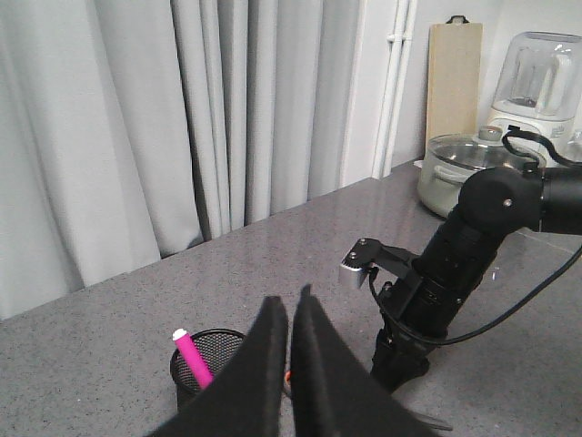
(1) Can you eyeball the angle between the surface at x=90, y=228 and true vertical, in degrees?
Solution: 1 degree.
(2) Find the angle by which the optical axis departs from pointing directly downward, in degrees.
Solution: 62 degrees.
